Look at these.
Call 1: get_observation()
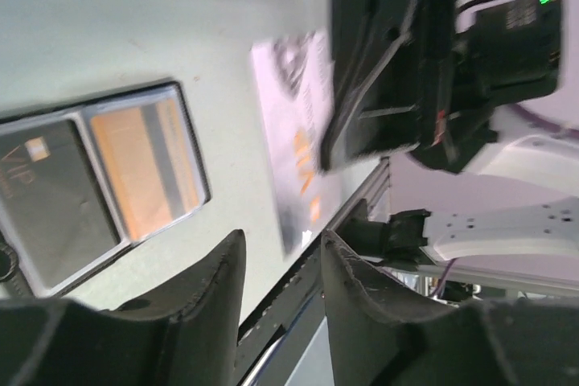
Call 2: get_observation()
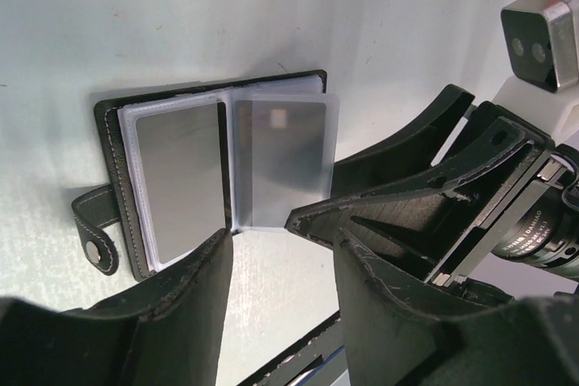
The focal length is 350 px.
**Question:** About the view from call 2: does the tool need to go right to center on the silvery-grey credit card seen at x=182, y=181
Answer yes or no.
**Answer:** No

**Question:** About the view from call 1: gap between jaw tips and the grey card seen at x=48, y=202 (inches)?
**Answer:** 5.5 in

